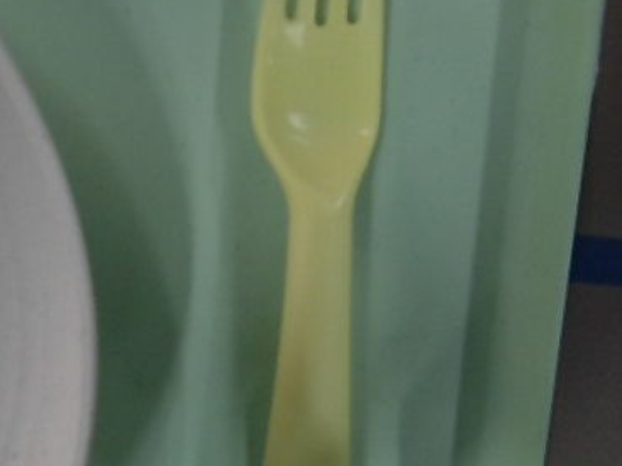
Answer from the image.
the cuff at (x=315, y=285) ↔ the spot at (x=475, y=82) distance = cuff not found
the spot at (x=456, y=39) depth from viewpoint = 0.159m
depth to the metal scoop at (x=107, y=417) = not visible
